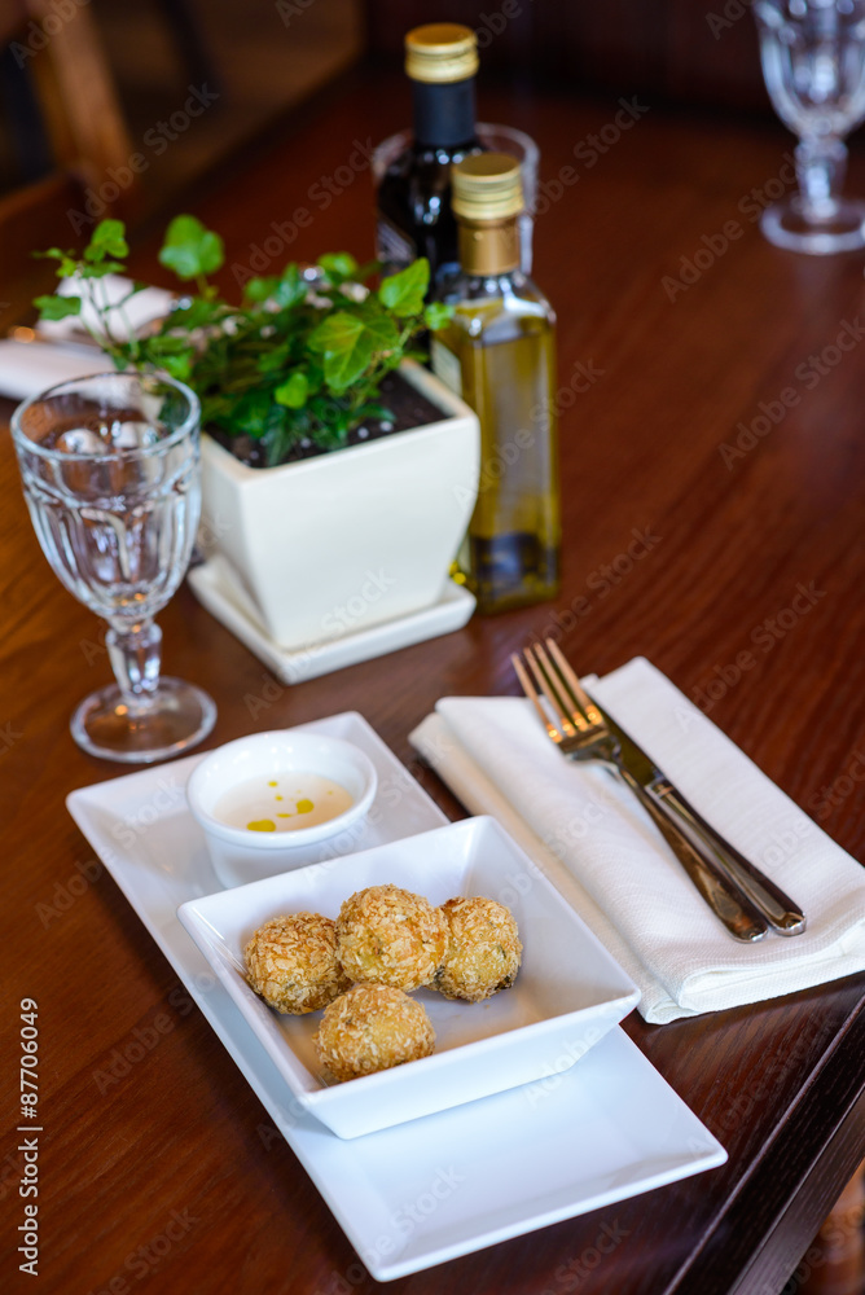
The large white square plate at [430, 1154] and the fork at [606, 750] are 213 mm apart.
The physical length of the clear wine glass at [121, 540] comes to roughly 159 mm.
Comparing how far the small white square dish at [465, 1031] and the olive oil bottle at [504, 390] are from the camera, the farther is the olive oil bottle.
